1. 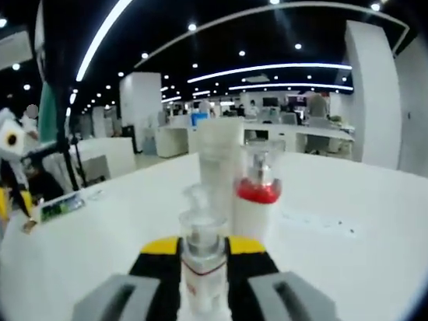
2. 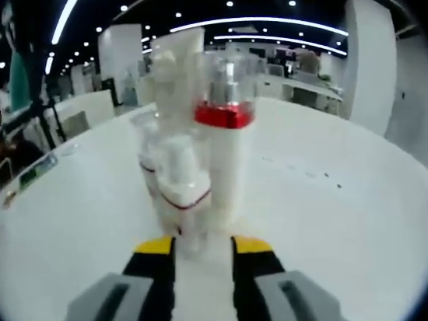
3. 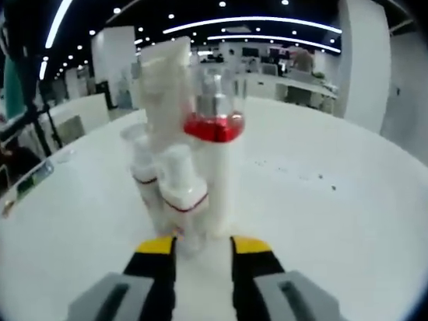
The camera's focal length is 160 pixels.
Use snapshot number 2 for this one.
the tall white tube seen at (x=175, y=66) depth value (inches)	4.1
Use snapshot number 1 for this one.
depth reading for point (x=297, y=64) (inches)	142.3
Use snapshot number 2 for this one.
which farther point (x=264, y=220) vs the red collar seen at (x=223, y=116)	point (x=264, y=220)
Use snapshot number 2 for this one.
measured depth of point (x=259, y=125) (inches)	16.5
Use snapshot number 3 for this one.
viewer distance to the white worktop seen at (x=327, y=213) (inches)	7.1
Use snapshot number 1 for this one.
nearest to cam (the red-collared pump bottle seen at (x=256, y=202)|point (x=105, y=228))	red-collared pump bottle seen at (x=256, y=202)
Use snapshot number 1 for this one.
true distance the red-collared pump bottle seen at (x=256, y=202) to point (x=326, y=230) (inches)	8.3
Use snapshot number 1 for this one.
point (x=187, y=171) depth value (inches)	22.7
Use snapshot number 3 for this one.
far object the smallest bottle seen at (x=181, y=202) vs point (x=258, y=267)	smallest bottle seen at (x=181, y=202)
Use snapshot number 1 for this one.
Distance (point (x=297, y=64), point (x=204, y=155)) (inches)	198.7
